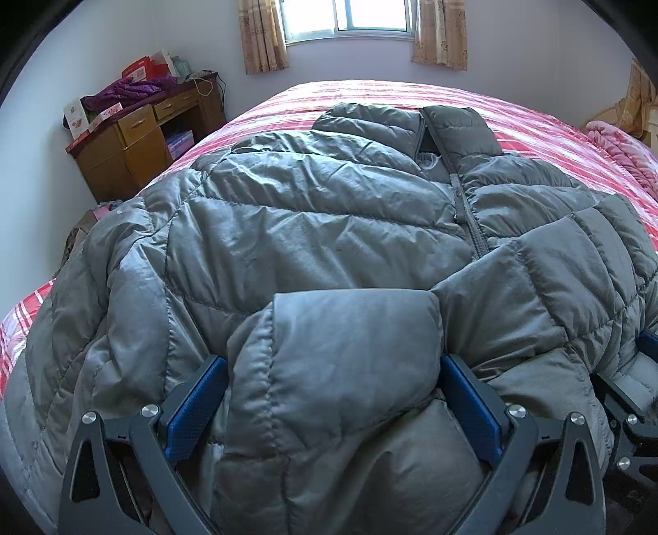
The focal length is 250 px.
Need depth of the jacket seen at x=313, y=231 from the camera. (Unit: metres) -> 0.13
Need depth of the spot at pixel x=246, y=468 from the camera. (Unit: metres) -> 0.06
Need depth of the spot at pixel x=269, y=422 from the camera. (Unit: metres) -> 0.07
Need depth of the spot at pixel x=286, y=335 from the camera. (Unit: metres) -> 0.08
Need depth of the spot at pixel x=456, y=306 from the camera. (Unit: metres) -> 0.10
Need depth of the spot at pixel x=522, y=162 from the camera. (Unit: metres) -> 0.18
